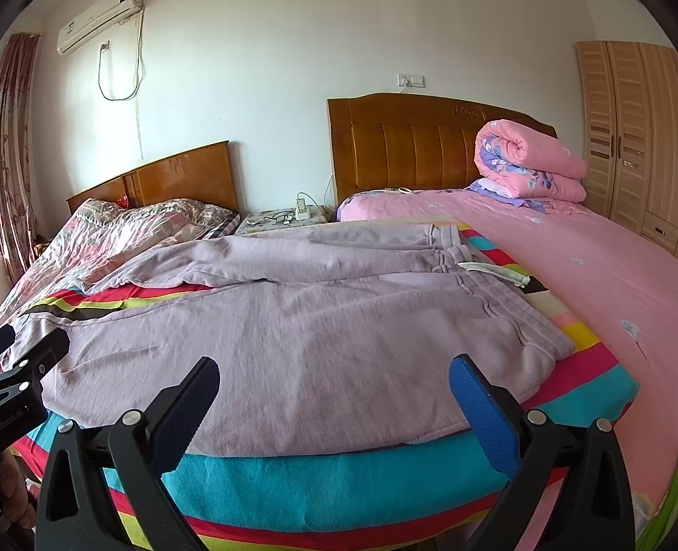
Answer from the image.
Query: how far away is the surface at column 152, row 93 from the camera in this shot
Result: Depth: 1.203m.
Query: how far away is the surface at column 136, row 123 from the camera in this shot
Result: Depth: 1.275m.
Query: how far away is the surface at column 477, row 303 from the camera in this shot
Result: Depth: 0.301m.
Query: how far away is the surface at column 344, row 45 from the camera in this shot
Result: Depth: 1.246m.
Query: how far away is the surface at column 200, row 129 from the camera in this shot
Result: Depth: 1.387m.
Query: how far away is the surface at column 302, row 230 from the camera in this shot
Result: Depth: 0.579m.
